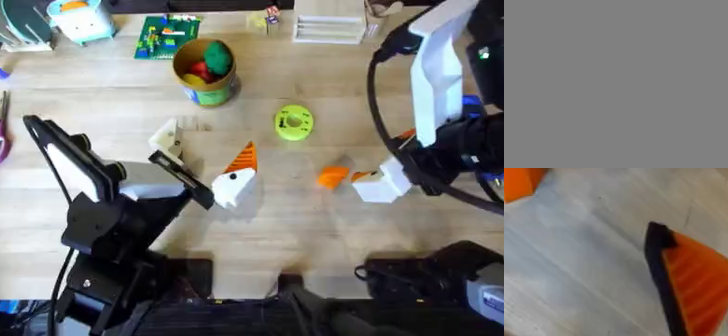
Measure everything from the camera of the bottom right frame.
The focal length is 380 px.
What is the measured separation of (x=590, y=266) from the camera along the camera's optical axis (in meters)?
0.340

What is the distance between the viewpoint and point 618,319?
356mm

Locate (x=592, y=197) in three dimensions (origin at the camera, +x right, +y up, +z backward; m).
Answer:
(-0.020, 0.047, -0.323)

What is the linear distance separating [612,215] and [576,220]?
0.103 ft

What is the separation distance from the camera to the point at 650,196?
1.078 feet

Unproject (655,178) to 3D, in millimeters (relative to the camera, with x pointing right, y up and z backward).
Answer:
(33, 61, -325)

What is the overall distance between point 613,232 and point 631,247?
0.069 feet

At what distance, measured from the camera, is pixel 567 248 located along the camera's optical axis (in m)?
0.333

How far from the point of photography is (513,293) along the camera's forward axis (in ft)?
1.112

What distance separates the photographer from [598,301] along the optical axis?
0.349 m

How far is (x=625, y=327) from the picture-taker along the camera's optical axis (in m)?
0.359

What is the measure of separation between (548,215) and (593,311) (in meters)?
0.098

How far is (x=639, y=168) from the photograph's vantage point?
0.321m

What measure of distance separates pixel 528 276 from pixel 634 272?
0.310ft

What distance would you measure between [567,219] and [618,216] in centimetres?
4.4

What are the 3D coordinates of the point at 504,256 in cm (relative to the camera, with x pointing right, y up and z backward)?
(-9.9, -0.4, -32.9)

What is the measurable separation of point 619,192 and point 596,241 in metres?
0.046

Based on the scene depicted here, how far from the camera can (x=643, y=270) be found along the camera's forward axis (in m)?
0.346
